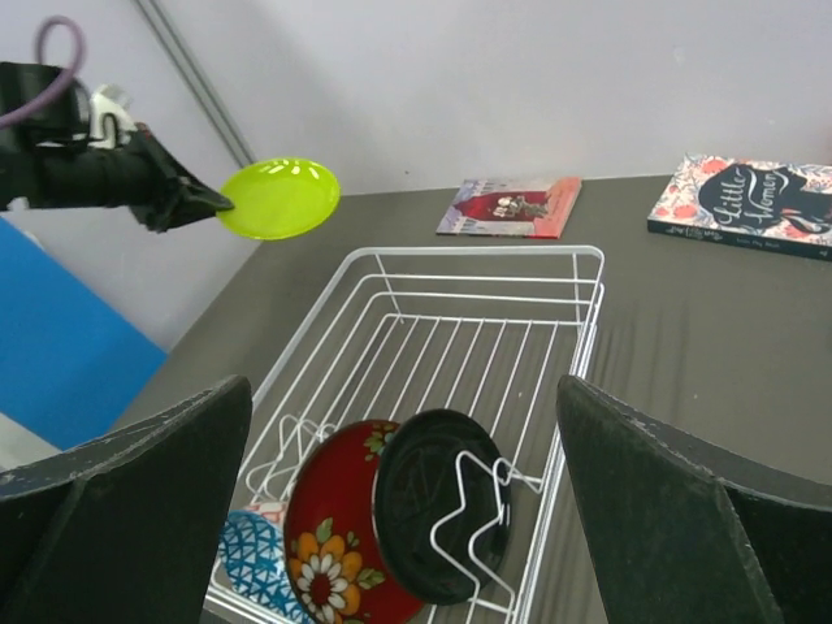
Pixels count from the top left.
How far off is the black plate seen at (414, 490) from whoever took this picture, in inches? The camera is 15.5 inches from the black plate seen at (414, 490).
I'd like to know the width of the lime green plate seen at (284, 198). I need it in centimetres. Around 13.5 centimetres, I'd say.
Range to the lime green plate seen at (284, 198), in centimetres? Its depth is about 63.6 centimetres.
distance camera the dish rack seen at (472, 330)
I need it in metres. Roughly 0.637 metres.
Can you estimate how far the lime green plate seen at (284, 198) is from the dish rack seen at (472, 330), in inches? Approximately 11.3 inches.
